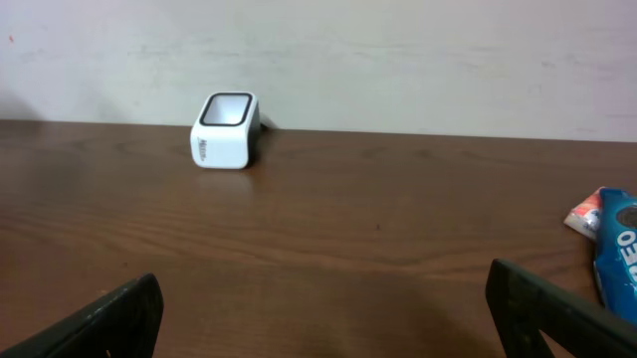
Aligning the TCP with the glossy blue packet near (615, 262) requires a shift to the right.
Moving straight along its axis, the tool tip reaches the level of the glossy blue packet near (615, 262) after 16.1 centimeters.
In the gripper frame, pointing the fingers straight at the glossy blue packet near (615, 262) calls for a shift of 26.9 centimeters to the right and 11.8 centimeters down.
